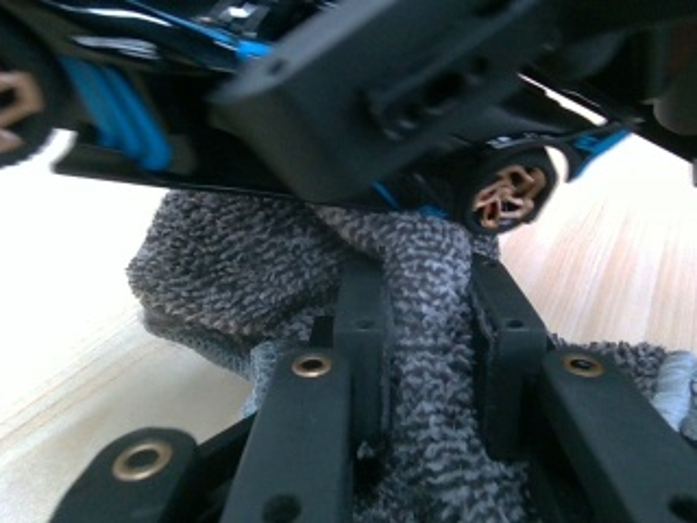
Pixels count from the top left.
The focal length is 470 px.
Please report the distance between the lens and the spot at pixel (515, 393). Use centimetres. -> 7.0 cm
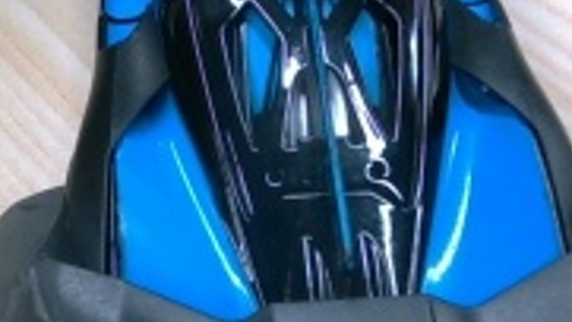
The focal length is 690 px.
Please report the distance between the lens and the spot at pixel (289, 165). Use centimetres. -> 7.5 cm
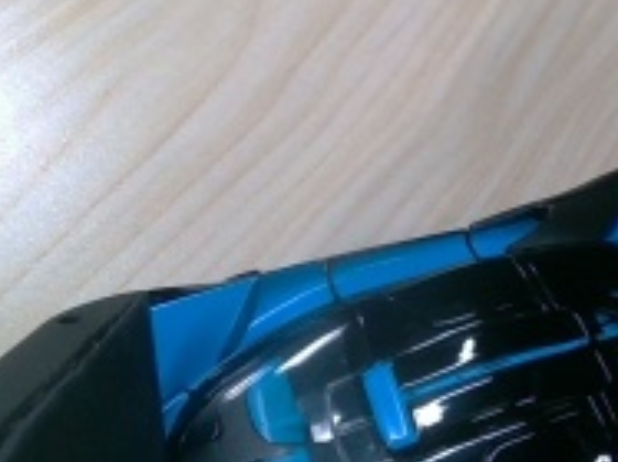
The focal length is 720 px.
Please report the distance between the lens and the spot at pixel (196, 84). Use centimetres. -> 18.0 cm
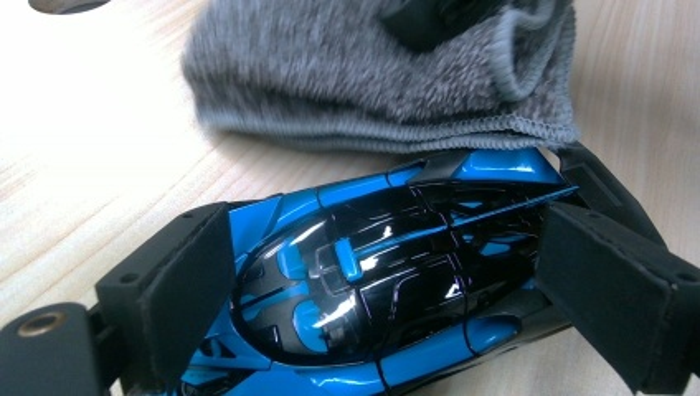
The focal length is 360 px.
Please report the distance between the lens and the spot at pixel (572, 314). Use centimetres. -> 7.5 cm
